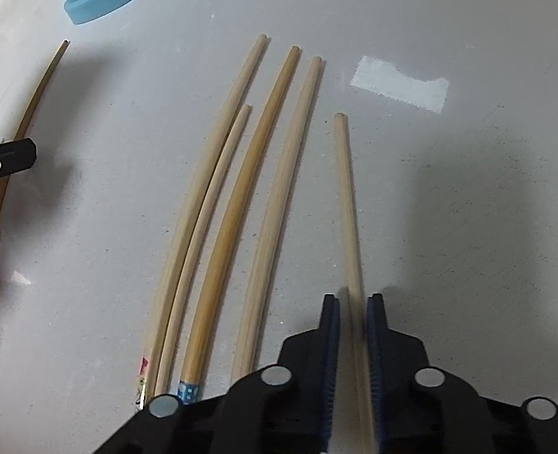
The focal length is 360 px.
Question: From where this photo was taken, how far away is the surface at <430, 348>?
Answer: Around 117 mm

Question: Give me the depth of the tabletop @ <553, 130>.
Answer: Around 130 mm

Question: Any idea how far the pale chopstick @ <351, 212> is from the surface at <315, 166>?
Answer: Around 25 mm

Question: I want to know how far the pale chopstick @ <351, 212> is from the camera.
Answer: Around 139 mm

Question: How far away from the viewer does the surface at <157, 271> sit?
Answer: Around 150 mm

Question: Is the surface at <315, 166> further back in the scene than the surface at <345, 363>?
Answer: Yes

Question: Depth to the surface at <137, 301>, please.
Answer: Around 148 mm

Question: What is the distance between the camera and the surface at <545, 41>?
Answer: Around 145 mm

